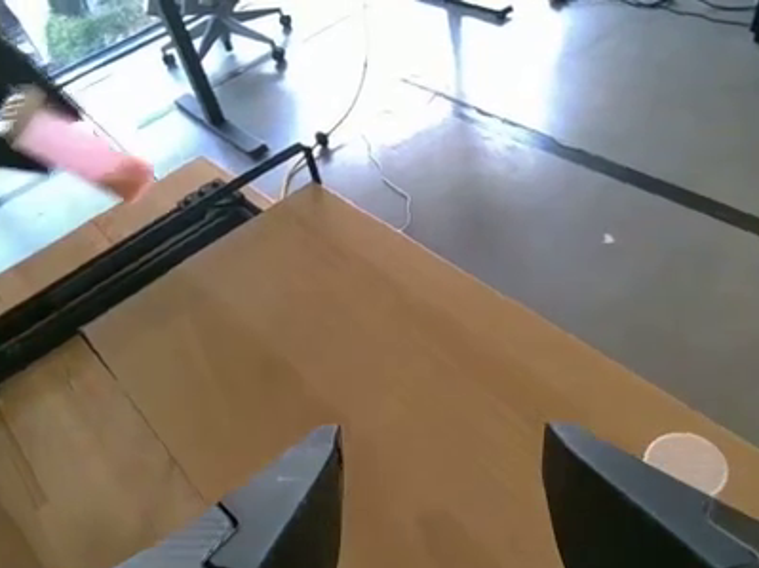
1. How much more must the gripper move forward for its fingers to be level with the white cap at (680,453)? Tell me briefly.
0.088 meters in the pointing direction.
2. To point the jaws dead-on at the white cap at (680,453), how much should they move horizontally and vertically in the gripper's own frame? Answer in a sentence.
It's 0.087 meters to the right and 0.054 meters down in the gripper's frame.
